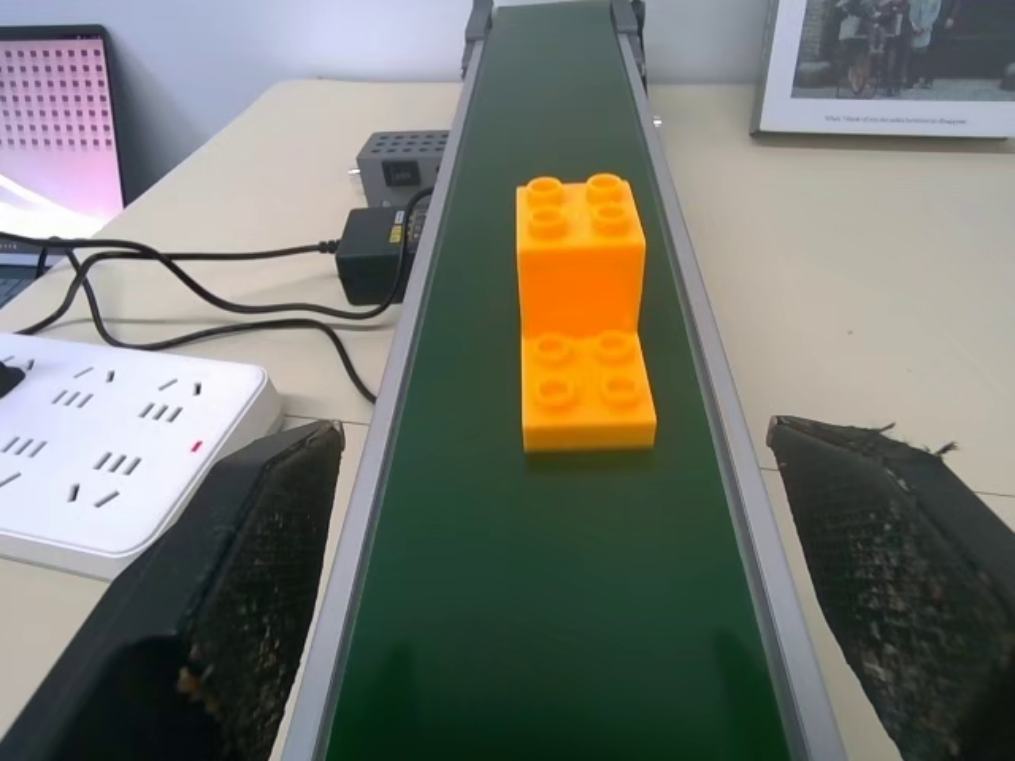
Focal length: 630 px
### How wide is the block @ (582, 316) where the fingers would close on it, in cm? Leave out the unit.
2.9

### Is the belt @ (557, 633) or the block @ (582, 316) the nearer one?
belt

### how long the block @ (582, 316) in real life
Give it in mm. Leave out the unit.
68

